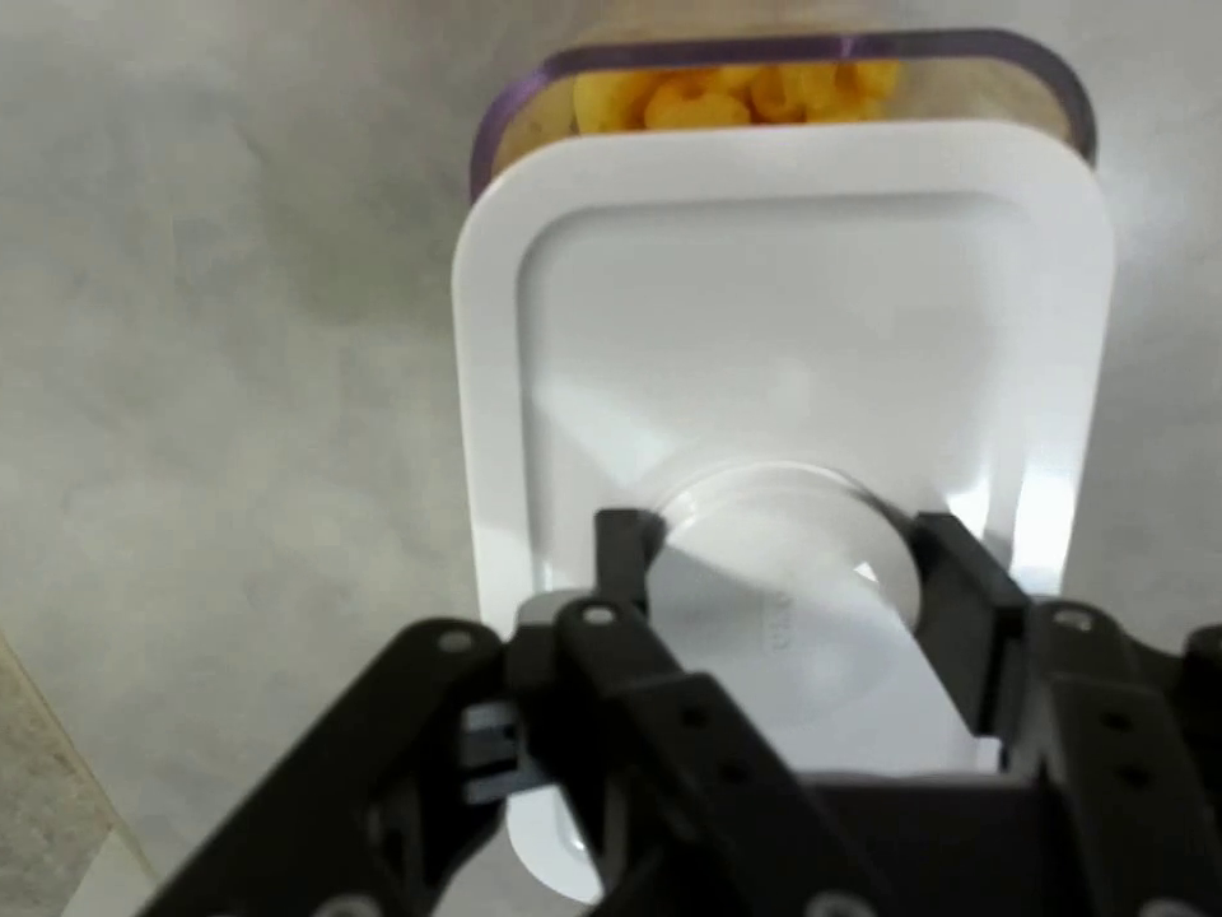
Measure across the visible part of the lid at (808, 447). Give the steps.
Physical size ~ 11.2 cm
Edge pixels: (463, 447), (1086, 447)
Size in the image = 1086 - 463 = 623 px
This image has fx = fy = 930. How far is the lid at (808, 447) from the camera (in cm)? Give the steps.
Distance from the camera = focal length * physical size / size in the image = 930 * 11.2 / 623 = 16.7 cm
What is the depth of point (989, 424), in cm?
16.9
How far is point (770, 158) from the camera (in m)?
0.15
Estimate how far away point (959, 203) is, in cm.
15.2
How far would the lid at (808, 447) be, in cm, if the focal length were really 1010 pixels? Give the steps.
Distance from the camera = focal length * physical size / size in the image = 1010 * 11.2 / 623 = 18.2 cm
